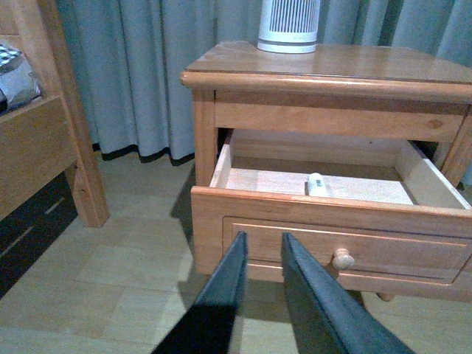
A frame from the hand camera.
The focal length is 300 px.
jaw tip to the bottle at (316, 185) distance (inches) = 16.0
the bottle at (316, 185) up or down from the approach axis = down
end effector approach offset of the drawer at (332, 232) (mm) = 188
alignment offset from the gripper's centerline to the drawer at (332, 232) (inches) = right: 4.1, then down: 6.0
